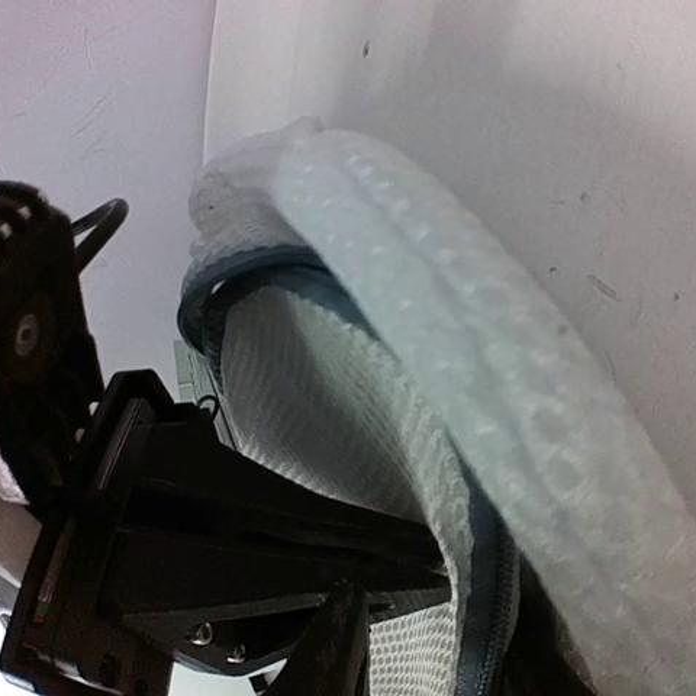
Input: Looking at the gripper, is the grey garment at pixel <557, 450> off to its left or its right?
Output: right
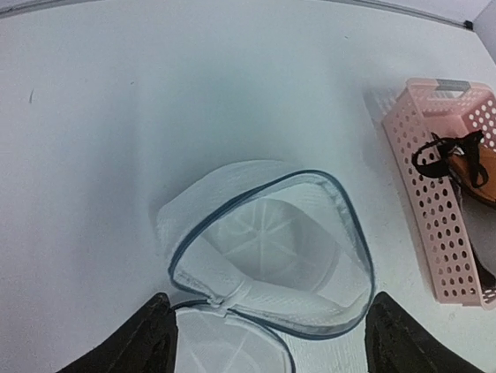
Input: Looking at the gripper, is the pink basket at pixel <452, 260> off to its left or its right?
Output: right
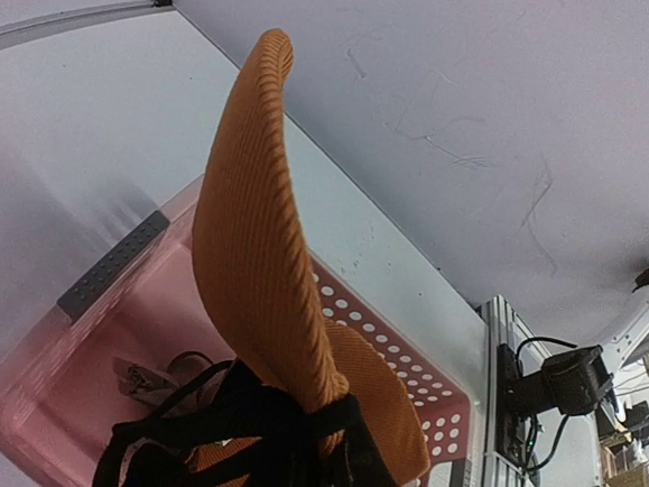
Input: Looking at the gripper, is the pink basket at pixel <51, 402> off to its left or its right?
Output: left
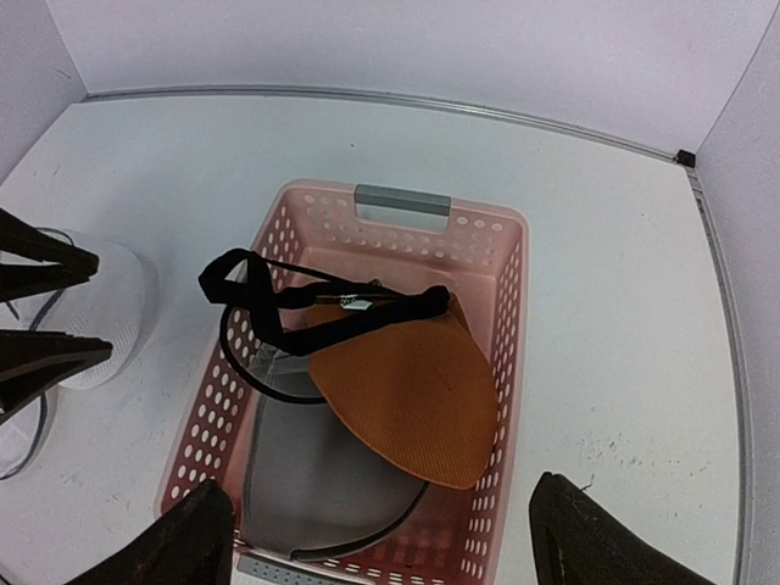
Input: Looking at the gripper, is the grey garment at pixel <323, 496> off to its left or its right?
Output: left
